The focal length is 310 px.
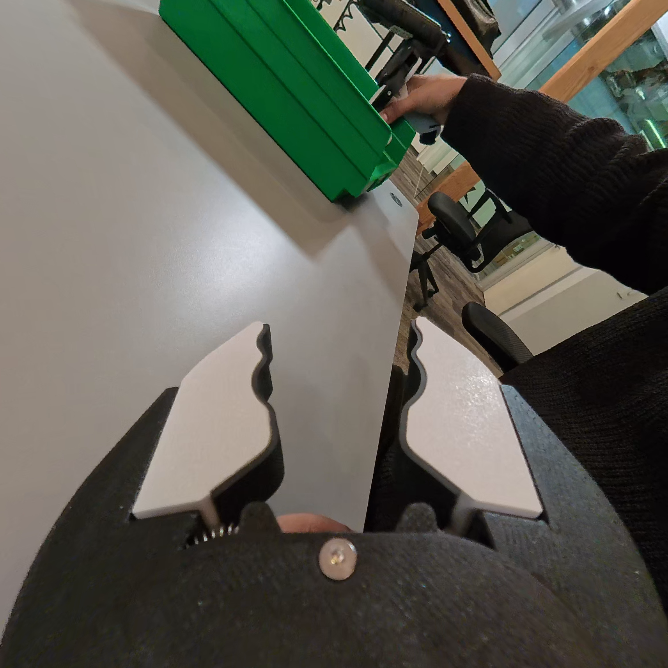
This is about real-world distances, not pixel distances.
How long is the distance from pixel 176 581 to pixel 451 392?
0.235 feet

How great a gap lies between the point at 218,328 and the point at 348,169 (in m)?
0.276

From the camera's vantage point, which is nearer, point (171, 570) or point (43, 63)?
point (171, 570)

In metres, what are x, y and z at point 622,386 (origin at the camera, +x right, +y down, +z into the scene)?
(0.220, 0.041, 0.232)

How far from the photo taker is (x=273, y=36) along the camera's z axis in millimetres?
324

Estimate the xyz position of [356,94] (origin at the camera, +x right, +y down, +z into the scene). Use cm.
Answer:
(2.3, -24.0, 32.3)

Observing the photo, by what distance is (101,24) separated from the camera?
0.907 ft

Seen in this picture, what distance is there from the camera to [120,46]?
0.277 metres

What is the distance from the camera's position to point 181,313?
173 mm

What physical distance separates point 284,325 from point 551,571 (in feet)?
0.625

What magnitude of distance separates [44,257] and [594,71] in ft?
10.378

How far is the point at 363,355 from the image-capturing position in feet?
0.863

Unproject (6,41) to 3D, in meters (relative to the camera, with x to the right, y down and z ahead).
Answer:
(-0.194, -0.173, 0.199)

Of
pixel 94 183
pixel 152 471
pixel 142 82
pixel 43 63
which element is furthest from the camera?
pixel 142 82

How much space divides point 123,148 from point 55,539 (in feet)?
0.782

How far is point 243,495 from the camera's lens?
0.067 metres

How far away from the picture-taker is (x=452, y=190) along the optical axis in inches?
104.92

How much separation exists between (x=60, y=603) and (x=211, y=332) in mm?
140

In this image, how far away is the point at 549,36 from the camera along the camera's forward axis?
4.373 meters

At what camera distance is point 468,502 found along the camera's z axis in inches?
2.34

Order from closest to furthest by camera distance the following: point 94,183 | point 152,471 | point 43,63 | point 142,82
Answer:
point 152,471, point 94,183, point 43,63, point 142,82

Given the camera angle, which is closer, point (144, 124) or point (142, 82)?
point (144, 124)

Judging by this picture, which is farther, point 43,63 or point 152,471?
point 43,63
